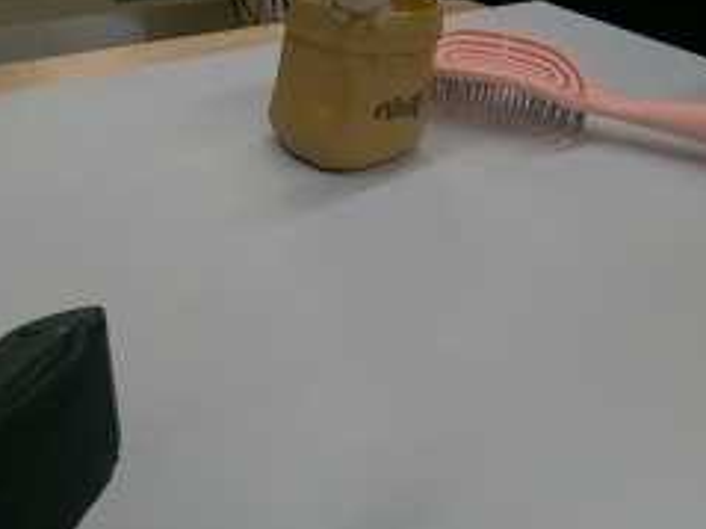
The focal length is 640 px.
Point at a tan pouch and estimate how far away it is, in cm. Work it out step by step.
Pixel: (353, 93)
Edges: (279, 62), (428, 84)
Apparent span = √((428 − 279)² + (84 − 62)²) = 151 px
Real span ≈ 7.4 cm
Distance from the camera = focal length × real span / apparent span = 640 × 7.4 / 151 = 31.4 cm
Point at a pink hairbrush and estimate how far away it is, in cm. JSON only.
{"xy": [503, 75], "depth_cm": 37.0}
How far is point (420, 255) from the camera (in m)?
0.273
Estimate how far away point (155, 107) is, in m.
0.365
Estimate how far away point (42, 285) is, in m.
0.231
